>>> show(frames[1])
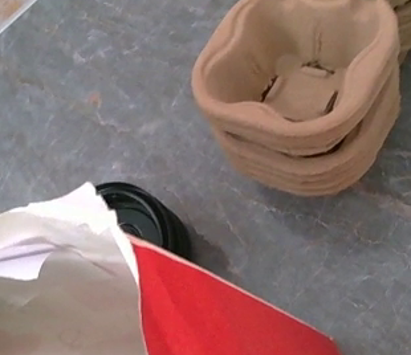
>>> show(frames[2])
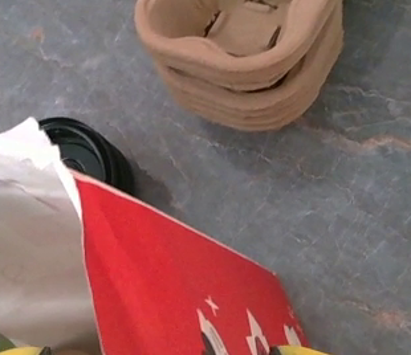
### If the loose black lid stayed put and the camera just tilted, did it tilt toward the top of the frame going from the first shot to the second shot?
No

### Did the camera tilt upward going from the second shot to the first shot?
Yes

